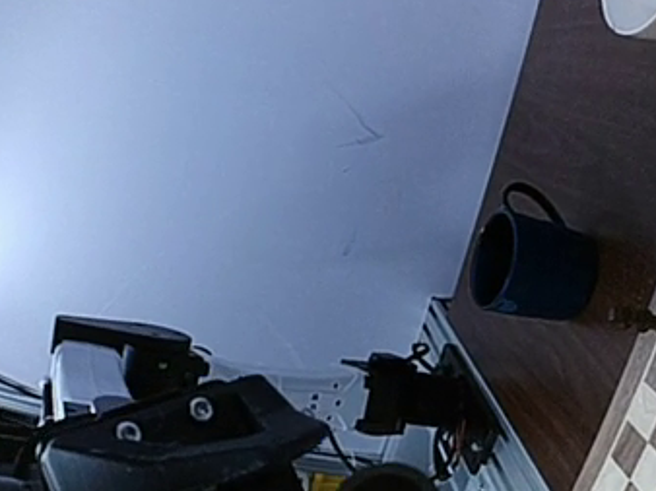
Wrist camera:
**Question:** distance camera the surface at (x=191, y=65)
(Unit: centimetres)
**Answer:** approx. 80.4 cm

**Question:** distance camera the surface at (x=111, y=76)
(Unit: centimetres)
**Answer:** approx. 80.1 cm

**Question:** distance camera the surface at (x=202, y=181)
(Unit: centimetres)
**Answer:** approx. 85.3 cm

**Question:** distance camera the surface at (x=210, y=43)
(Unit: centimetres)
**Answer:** approx. 79.7 cm

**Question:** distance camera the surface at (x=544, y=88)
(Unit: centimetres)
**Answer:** approx. 70.7 cm

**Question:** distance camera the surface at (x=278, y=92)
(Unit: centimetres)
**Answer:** approx. 82.2 cm

